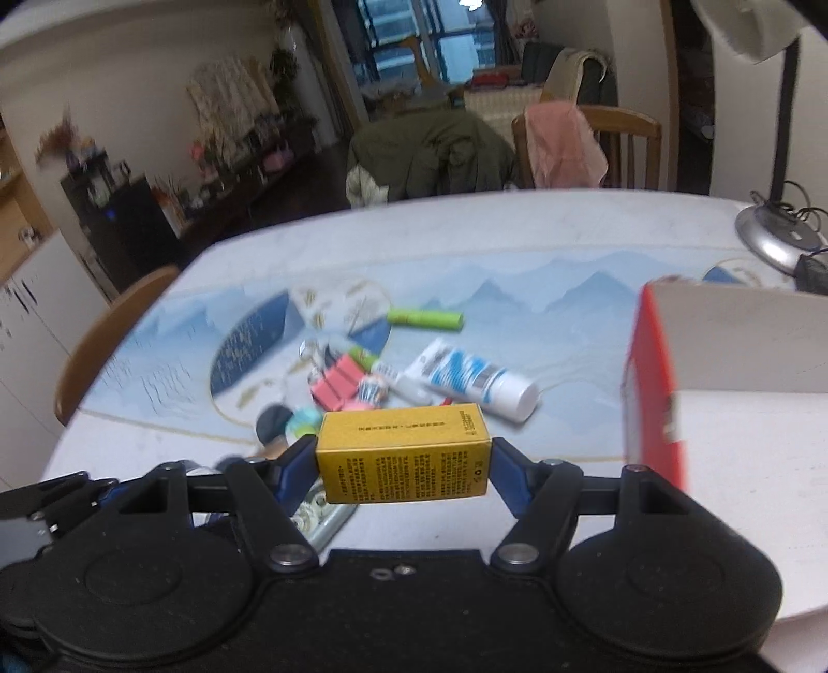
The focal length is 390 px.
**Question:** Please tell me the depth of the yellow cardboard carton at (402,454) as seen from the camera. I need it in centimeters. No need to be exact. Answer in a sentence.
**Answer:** The camera sees the yellow cardboard carton at (402,454) at a depth of 12 cm.

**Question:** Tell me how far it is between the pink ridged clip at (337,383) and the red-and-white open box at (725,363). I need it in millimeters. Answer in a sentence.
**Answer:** The distance of the pink ridged clip at (337,383) from the red-and-white open box at (725,363) is about 350 mm.

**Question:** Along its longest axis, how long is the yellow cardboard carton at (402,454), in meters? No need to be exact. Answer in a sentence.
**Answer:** Taking its longest dimension, the yellow cardboard carton at (402,454) measures about 0.06 m.

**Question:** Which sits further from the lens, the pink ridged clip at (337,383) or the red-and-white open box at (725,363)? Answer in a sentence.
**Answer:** Out of the red-and-white open box at (725,363) and the pink ridged clip at (337,383), the one further from the camera is the pink ridged clip.

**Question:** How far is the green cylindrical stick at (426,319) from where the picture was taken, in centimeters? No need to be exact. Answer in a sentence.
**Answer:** Looking through the camera, the green cylindrical stick at (426,319) is about 40 cm away.

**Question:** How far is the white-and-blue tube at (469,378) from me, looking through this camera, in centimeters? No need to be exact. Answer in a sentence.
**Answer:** The white-and-blue tube at (469,378) is at a depth of 32 cm.

